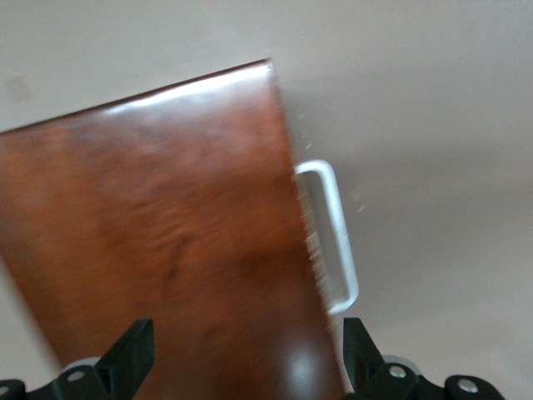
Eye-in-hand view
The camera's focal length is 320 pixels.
[request] Is the white handle to the gripper's left or to its right? Use a full sentence.
[reply] To center on the white handle, the arm must translate right.
[request] If the hand keeps moving straight where it points, how far until the fingertips are level with the white handle? Use a full sentence.
[reply] The approach-axis offset between the TCP and the white handle is 32.6 cm.
[request] Say whether the arm needs to shift left or right to align with the mahogany box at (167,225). Use a full sentence.
[reply] Relative to the gripper, the mahogany box is on the left.
[request] Camera frame question: should the TCP go up or down to point at the mahogany box? Use a full sentence.
[reply] In the wrist camera image, pointing straight at the mahogany box requires the gripper to move up.
[request] How far past the fingertips, in the pointing direction, is the mahogany box? Use a full sentence.
[reply] Looking down the gripper's axis, the fingertips are behind the mahogany box by 10.0 cm.
